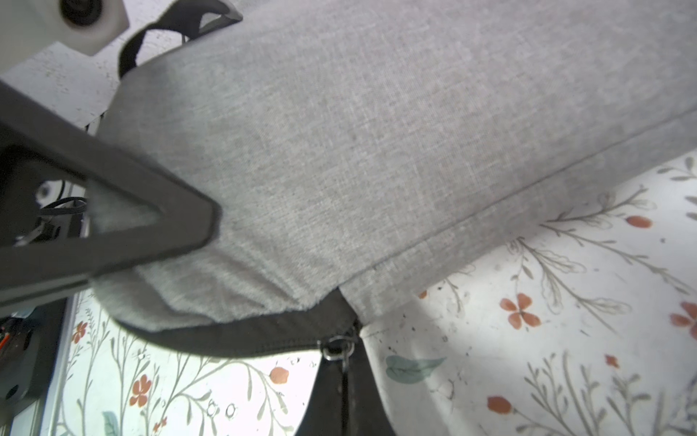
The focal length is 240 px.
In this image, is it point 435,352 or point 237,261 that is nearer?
point 237,261

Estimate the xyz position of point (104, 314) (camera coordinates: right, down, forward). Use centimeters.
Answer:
(-18.9, 7.2, 19.2)

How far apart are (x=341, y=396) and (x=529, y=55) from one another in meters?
0.130

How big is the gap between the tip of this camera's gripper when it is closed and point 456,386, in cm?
5.0

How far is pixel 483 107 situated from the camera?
90 millimetres

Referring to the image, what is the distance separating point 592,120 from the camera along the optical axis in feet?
0.297

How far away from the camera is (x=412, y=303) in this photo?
0.401 ft

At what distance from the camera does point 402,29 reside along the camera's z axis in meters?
0.099

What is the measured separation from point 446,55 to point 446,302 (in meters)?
0.100

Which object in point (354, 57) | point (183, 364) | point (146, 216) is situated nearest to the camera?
point (146, 216)

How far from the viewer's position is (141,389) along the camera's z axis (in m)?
0.151

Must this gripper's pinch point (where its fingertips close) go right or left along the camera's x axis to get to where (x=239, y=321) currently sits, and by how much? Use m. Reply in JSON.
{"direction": "left", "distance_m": 0.033}

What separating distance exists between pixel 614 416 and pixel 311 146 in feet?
0.455

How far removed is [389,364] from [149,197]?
113mm

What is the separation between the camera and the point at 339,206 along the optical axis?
0.276ft

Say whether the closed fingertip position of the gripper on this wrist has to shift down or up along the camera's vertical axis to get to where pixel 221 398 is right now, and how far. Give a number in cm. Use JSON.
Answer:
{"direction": "down", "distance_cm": 4.2}

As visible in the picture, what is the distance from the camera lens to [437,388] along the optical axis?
0.104 m

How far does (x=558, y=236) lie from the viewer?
4.54 inches

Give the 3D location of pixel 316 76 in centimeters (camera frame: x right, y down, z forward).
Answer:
(-1.1, -5.1, 9.6)

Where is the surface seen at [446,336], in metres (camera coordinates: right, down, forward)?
(0.046, 0.052, 0.112)

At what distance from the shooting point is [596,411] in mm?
87

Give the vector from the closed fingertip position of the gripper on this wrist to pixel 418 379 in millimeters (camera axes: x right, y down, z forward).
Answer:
(32, 17, 13)

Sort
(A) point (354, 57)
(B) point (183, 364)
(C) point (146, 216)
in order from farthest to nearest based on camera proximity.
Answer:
(B) point (183, 364)
(A) point (354, 57)
(C) point (146, 216)

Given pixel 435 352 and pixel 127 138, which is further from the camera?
pixel 435 352

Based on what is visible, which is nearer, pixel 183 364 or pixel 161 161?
pixel 161 161

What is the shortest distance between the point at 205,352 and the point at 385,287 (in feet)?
0.195

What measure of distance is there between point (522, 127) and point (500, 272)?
0.205 feet
